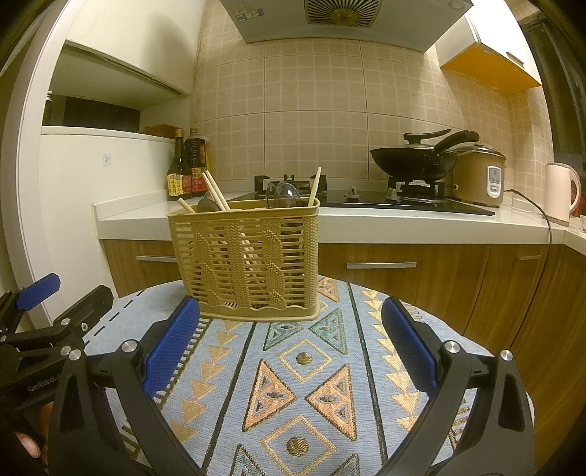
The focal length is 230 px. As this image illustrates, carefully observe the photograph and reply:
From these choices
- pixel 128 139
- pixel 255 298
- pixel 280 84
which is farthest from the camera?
pixel 280 84

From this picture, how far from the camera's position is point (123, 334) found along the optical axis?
23.0 cm

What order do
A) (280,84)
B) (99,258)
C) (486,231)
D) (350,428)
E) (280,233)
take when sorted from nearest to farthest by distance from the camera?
(350,428)
(280,233)
(486,231)
(99,258)
(280,84)

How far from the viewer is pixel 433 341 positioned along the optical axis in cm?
6.6

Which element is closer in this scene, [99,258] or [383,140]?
[99,258]

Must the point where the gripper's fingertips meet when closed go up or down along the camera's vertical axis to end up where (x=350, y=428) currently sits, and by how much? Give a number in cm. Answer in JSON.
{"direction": "down", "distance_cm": 11.7}

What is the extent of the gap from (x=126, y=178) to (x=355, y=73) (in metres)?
1.006

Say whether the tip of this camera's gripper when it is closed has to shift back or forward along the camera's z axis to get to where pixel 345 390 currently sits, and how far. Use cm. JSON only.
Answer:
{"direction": "forward", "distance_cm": 4.1}

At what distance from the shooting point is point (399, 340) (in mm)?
84

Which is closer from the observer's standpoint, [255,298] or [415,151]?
[255,298]

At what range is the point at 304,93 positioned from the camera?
83.7cm

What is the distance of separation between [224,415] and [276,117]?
39.41 inches

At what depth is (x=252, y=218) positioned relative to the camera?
9.38 inches

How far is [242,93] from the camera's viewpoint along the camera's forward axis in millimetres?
854

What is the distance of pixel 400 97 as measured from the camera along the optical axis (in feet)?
2.609

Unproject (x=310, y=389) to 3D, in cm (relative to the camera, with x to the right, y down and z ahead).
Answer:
(1.7, 14.0, 17.5)

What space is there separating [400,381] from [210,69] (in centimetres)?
127.2

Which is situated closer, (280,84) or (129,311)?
(129,311)

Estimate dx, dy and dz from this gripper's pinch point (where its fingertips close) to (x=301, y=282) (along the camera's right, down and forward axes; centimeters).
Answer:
(1.0, 1.5, 13.7)

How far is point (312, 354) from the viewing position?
8.66 inches

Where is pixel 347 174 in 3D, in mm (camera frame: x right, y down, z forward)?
(239, -275, 924)

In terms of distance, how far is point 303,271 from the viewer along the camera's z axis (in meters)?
0.261

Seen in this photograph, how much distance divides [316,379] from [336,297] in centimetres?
15.5

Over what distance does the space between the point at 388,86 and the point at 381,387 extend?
1099 mm

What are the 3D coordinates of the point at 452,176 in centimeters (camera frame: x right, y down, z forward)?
(71.0, -27.6, 78.4)

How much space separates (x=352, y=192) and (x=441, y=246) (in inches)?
9.26

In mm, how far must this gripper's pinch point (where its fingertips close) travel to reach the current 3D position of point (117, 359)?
99
